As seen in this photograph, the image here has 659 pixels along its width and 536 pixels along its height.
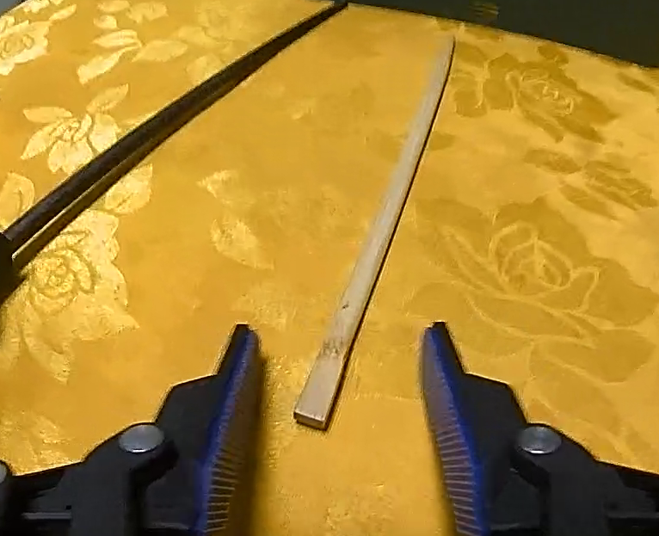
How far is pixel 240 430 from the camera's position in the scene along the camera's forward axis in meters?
0.11

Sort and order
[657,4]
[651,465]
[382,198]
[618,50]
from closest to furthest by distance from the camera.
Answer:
1. [651,465]
2. [382,198]
3. [657,4]
4. [618,50]

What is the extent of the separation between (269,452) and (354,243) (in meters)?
0.07

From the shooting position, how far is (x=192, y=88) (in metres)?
0.21

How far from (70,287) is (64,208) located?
33mm

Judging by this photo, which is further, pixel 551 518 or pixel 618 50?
pixel 618 50

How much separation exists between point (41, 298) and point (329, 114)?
0.404ft

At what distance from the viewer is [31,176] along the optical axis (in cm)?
17.5

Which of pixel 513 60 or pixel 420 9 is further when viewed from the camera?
pixel 420 9

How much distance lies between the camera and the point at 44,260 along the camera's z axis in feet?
0.50

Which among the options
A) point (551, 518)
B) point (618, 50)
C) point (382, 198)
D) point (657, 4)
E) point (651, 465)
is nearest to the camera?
point (551, 518)

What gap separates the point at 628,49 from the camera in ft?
0.75

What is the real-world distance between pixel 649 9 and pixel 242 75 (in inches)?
8.04

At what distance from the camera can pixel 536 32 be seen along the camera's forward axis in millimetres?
242

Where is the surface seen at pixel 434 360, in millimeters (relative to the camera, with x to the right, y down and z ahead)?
(22, 20, 112)

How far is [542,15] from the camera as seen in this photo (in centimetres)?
23.4

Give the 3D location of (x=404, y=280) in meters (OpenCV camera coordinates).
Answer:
(0.021, 0.003, 0.147)

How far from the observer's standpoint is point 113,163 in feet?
0.57

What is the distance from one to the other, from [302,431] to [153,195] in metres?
0.09

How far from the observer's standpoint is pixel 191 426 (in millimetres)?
90

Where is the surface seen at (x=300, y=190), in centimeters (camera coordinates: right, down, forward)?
(-0.9, -2.5, 17.0)

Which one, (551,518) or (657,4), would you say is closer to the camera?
(551,518)

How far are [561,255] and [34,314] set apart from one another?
15.9 centimetres
